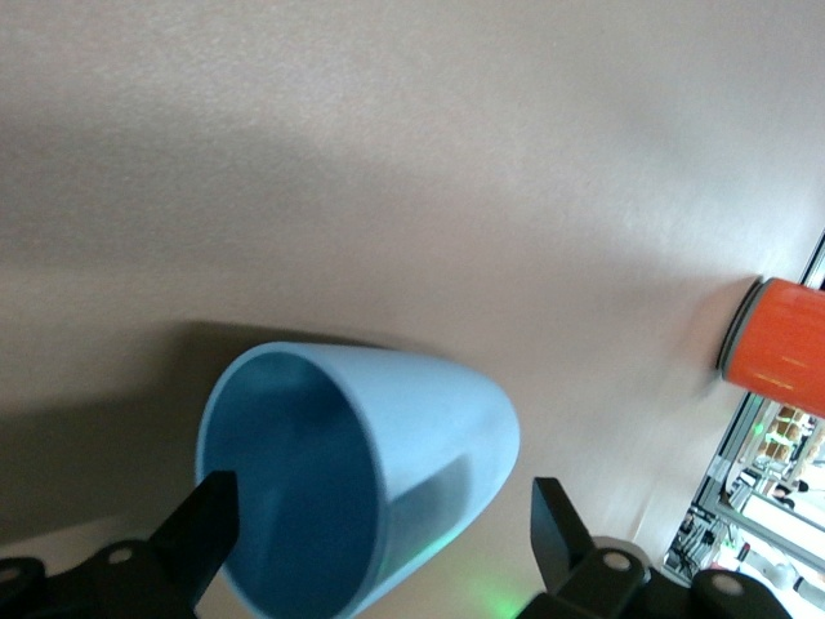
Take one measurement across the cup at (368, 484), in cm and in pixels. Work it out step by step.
Actual size ≈ 10.4 cm
Edge pixels: (196, 476), (498, 491)
Apparent size = √((498 - 196)² + (491 - 476)²) = 302 px
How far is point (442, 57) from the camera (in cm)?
17.0
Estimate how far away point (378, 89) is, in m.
0.16
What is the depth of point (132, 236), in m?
0.12
